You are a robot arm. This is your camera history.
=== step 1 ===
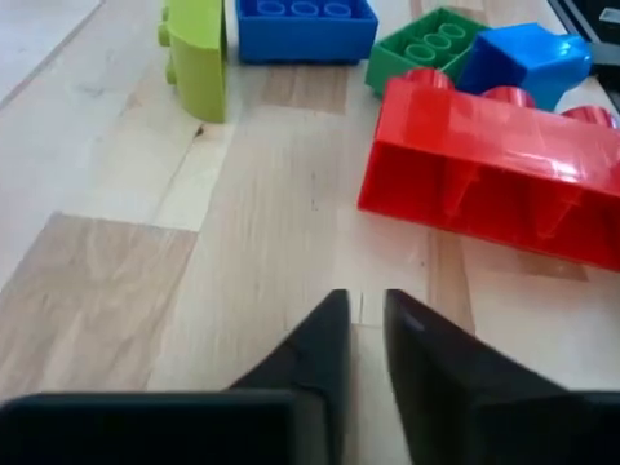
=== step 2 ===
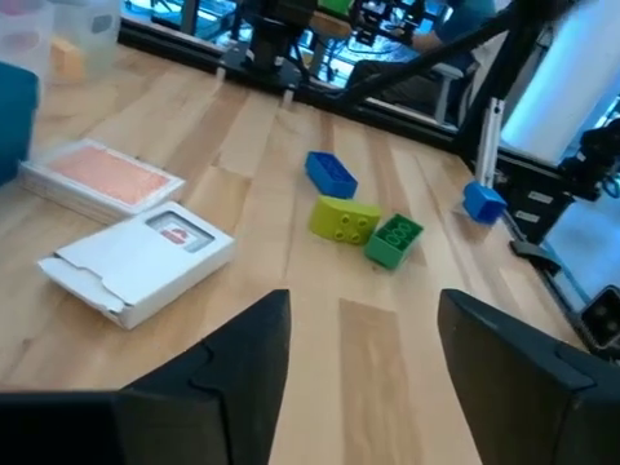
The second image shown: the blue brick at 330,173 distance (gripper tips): 0.34 meters
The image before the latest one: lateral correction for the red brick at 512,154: 0.04 meters right
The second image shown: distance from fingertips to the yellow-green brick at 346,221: 0.26 meters
